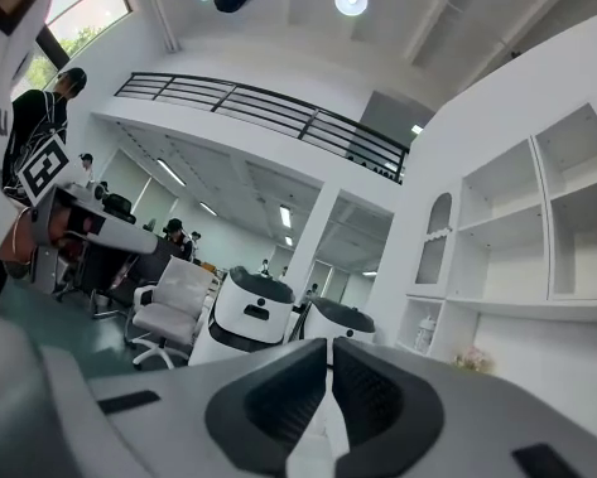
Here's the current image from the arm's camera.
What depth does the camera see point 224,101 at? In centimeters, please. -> approximately 276.5 centimeters
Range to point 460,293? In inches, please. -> approximately 24.2 inches
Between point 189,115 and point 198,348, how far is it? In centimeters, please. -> approximately 303.8 centimeters
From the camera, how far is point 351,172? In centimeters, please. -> approximately 232.9 centimeters
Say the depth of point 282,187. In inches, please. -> approximately 136.5 inches
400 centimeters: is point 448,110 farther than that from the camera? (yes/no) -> no
